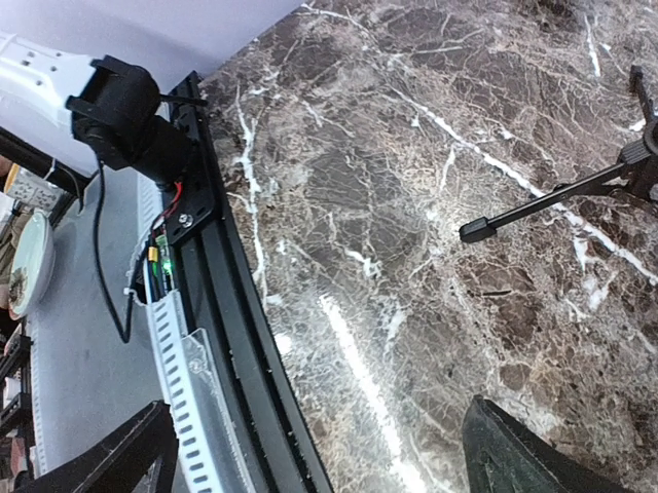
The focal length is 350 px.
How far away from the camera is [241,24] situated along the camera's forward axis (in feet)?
1.449

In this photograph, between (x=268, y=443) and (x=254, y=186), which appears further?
(x=254, y=186)

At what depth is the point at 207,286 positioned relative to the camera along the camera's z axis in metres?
0.296

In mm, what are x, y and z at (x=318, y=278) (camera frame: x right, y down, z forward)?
(-1, 22, 246)

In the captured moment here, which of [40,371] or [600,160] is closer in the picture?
[600,160]

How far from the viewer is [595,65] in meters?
0.192

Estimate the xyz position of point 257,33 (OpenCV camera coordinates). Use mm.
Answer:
(-94, -325, 463)

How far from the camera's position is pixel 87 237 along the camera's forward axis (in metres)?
0.456

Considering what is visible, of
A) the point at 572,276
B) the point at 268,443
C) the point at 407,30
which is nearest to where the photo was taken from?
the point at 572,276

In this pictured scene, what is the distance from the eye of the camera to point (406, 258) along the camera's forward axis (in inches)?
8.67

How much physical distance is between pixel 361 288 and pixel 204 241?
16.4 cm

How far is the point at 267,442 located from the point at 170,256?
0.675 ft

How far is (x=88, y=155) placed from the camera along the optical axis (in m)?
0.507

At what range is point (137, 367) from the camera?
11.95 inches

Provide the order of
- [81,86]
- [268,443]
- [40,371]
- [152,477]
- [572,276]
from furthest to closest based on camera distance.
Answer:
[40,371] > [81,86] > [268,443] > [572,276] > [152,477]

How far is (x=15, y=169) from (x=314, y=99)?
1.903 feet

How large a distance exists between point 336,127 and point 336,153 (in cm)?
2.8

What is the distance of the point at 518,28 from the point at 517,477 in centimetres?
33.2

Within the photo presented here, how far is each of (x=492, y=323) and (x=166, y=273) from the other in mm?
291

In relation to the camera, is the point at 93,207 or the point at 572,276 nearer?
the point at 572,276

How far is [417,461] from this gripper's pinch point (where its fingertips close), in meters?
0.118

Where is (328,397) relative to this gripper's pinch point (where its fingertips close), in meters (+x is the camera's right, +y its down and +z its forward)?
(0.005, 0.044, 0.117)

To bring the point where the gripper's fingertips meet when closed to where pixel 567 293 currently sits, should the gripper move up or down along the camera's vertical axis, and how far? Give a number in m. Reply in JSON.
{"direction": "up", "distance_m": 0.026}

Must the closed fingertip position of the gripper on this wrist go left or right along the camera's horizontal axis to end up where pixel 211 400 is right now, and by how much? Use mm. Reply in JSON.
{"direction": "left", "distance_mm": 84}

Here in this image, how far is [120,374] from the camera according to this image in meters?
0.314

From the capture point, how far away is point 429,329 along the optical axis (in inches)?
7.78

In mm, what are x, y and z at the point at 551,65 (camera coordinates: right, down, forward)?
(184, -145, 212)
